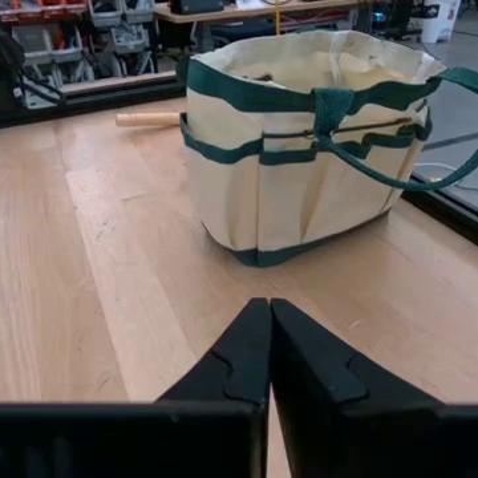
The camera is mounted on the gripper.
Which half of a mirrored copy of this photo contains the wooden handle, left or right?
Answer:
right
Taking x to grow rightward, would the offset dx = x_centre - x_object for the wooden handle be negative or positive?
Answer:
positive
